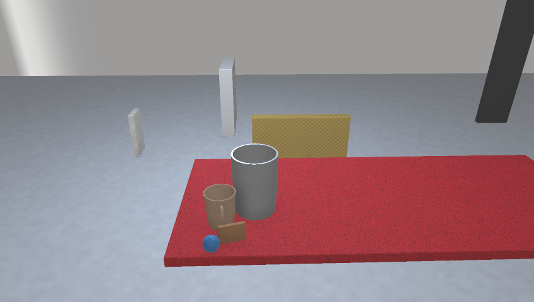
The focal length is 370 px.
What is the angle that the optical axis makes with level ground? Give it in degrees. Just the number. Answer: 26
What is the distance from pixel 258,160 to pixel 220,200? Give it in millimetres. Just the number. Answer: 162
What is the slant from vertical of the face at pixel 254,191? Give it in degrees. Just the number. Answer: 2
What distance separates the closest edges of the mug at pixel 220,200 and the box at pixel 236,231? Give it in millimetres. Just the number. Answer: 9
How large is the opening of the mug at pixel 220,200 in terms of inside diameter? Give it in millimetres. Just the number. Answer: 80
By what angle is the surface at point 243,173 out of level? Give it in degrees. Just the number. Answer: 90
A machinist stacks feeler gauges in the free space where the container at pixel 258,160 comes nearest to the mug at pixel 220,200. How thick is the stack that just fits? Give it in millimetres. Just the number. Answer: 8
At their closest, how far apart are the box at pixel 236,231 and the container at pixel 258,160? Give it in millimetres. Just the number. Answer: 72
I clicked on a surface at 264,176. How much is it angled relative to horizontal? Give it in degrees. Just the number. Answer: 90
